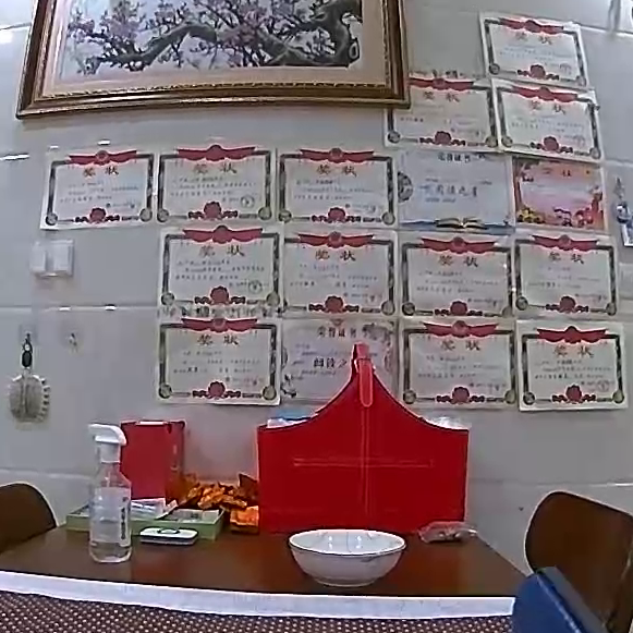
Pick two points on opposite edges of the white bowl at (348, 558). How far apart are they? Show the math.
Physical size ~ 14.8 cm
Edge pixels: (294, 559), (399, 559)
Size in pixels = 399 - 294 = 105 px
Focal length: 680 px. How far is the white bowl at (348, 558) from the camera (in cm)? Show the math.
Depth = focal length * physical size / size in pixels = 680 * 14.8 / 105 = 95.8 cm
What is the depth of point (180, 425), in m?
1.502
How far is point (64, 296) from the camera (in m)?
1.572
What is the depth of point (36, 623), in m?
0.720
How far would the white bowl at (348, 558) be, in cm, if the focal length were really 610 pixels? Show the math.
Depth = focal length * physical size / size in pixels = 610 * 14.8 / 105 = 86.0 cm
